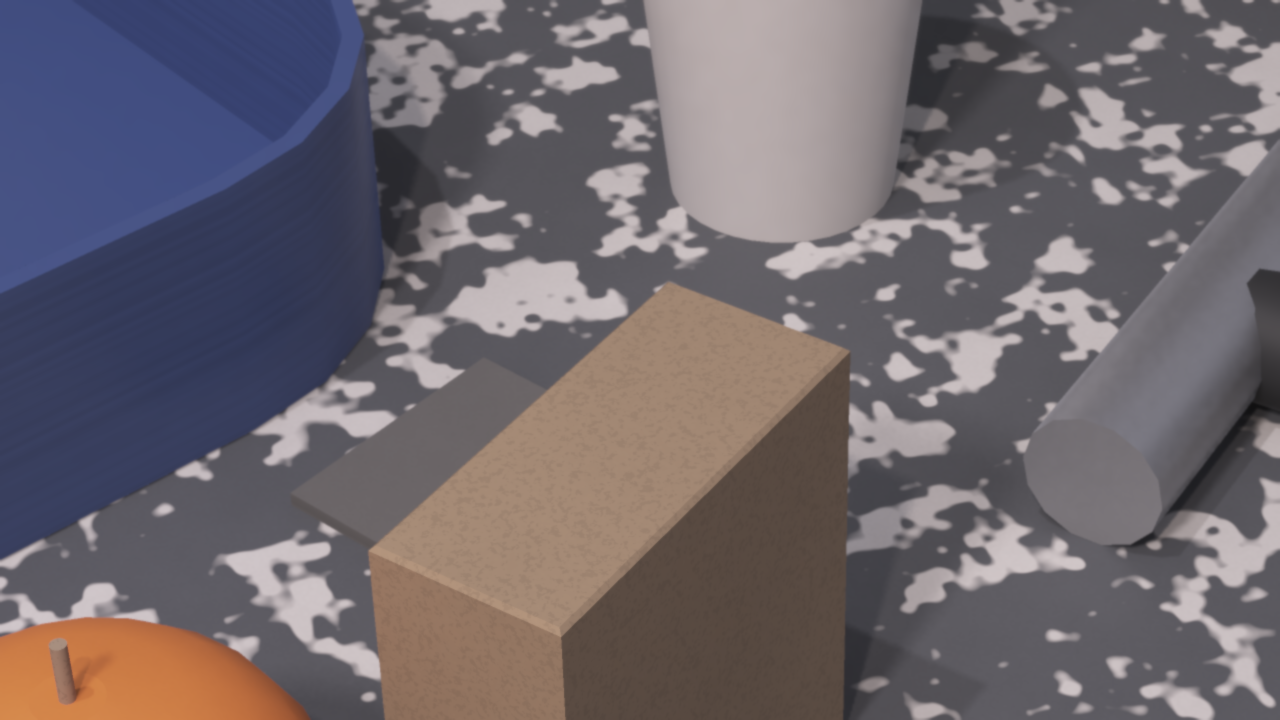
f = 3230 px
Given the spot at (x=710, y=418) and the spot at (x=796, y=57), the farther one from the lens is the spot at (x=796, y=57).
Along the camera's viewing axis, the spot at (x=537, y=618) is 43.9 centimetres out.
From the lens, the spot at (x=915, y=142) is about 67.7 centimetres away.
